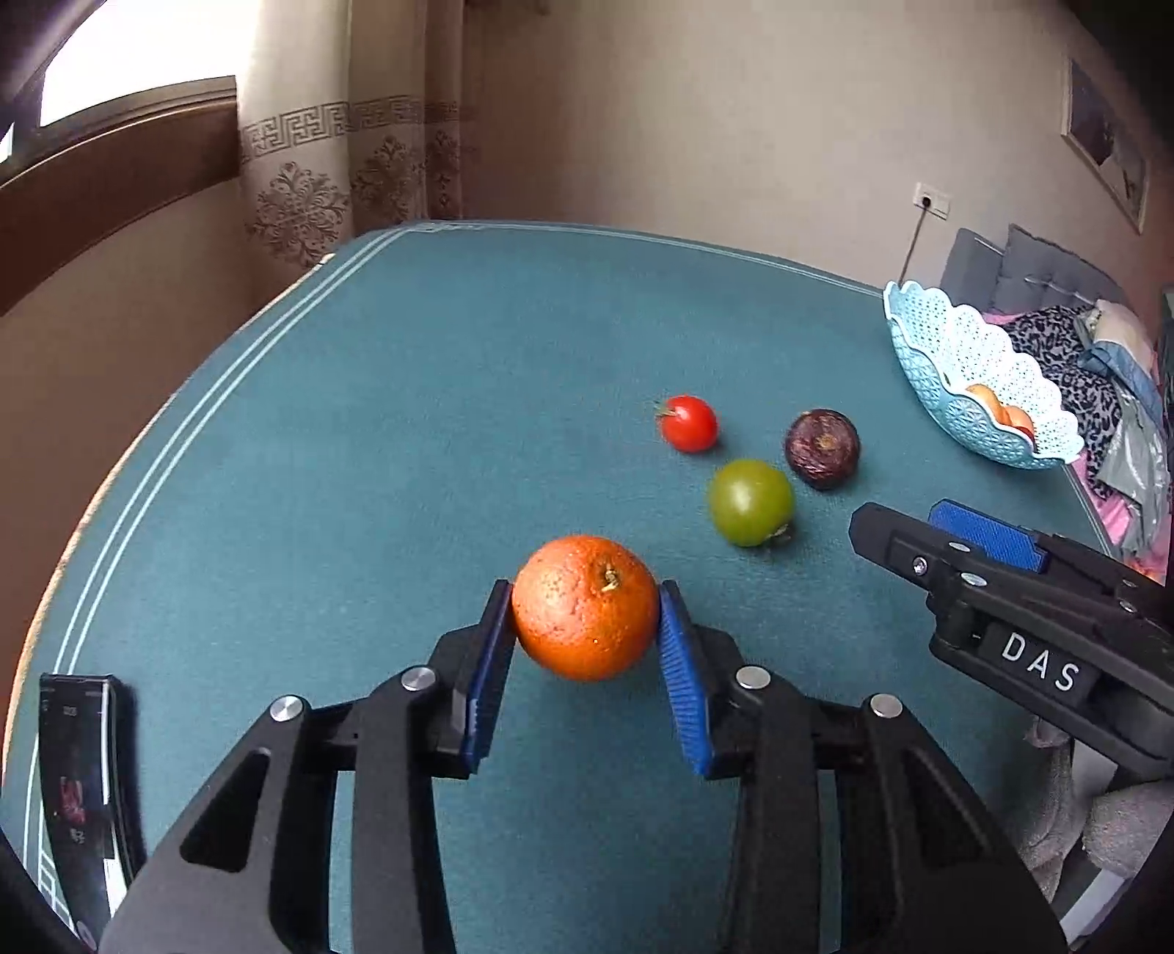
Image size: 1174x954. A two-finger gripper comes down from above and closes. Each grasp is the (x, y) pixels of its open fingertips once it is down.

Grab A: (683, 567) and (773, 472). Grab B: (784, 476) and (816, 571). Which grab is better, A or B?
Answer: A

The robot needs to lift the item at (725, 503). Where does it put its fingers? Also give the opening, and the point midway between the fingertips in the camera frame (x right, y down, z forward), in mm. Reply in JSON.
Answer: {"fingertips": [[683, 484], [797, 553]], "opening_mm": 57, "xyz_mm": [66, 15, 179]}

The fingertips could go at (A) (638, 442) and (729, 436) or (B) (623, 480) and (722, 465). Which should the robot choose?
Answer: A

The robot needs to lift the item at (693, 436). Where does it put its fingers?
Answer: [[632, 437], [732, 434]]

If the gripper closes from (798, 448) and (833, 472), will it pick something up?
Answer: No

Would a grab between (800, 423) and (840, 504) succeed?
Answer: Yes

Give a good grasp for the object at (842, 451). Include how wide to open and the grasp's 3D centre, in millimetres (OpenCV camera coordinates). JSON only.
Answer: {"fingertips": [[767, 428], [863, 494]], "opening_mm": 62, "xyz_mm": [120, -11, 209]}

